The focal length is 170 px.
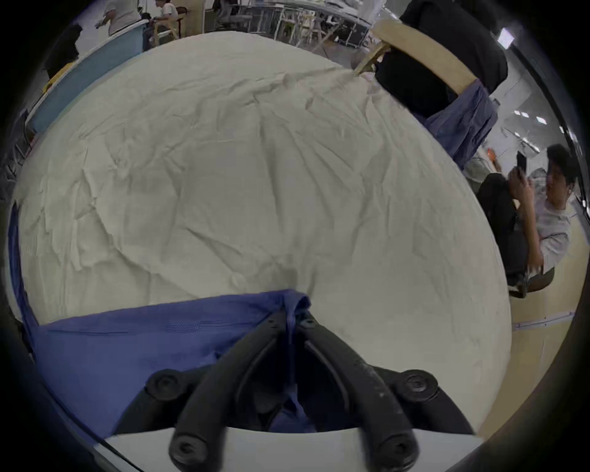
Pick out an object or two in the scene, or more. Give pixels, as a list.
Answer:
- seated person [542, 216]
- wooden chair [424, 50]

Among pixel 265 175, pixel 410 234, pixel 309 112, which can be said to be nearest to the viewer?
pixel 265 175

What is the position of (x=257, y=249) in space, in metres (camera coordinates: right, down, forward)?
(-0.026, 0.009, 0.118)

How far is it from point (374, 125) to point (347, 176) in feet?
0.470

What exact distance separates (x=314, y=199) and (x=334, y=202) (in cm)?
1.9

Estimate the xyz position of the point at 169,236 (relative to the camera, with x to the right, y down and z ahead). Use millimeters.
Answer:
(-90, 0, 104)

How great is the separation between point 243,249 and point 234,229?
0.64 inches

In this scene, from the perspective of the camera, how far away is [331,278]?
125 mm

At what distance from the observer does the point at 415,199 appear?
185 mm

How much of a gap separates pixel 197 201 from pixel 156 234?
0.040m

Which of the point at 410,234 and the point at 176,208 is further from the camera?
the point at 410,234

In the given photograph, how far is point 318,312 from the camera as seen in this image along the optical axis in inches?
4.53

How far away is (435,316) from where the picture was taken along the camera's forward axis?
0.463ft

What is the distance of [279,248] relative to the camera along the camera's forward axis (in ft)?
0.401

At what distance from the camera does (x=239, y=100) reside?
163mm

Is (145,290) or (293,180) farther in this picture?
(293,180)

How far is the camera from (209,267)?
0.106 m

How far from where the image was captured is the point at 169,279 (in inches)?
3.77
